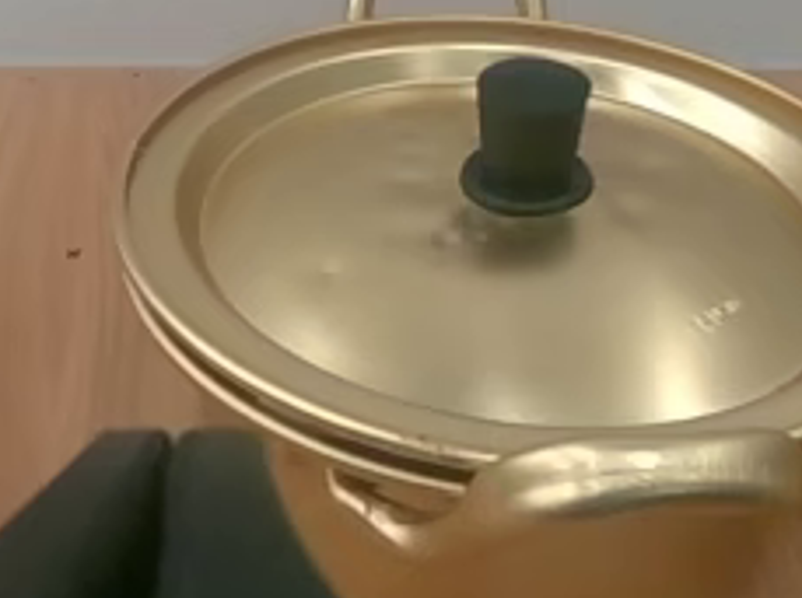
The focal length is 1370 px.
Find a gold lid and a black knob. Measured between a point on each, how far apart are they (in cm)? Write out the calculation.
Gold lid: pixel (744, 278), depth ≈ 27.3 cm
Black knob: pixel (523, 173), depth ≈ 27.8 cm
Difference in the image plane ≈ 4.8 cm
Depth difference = 27.8 - 27.3 = 0.5 cm
Distance = √(difference in the image plane² + depth difference²) = √(4.8² + 0.5²) = 4.8 cm
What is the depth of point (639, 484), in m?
0.198
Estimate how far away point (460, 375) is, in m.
0.244
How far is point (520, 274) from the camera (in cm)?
26.6
